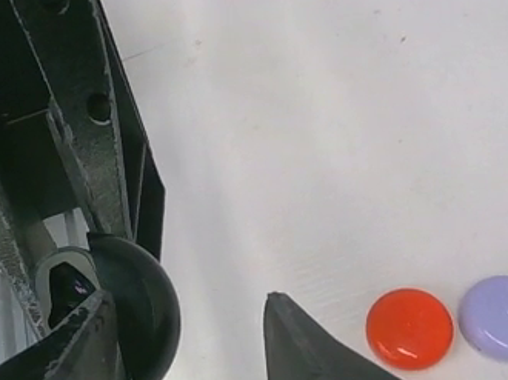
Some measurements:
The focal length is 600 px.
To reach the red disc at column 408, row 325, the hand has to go right.
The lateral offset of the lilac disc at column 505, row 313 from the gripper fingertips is 0.18 meters right.
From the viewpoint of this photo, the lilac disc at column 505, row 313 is 0.34 meters away.
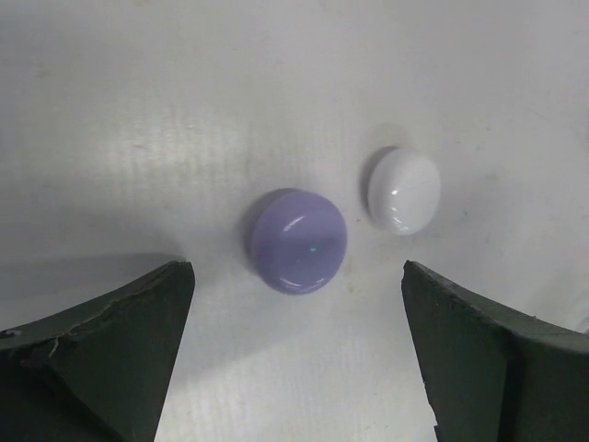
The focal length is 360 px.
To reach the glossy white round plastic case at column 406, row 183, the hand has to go right.
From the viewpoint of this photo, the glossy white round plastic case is 0.20 meters away.
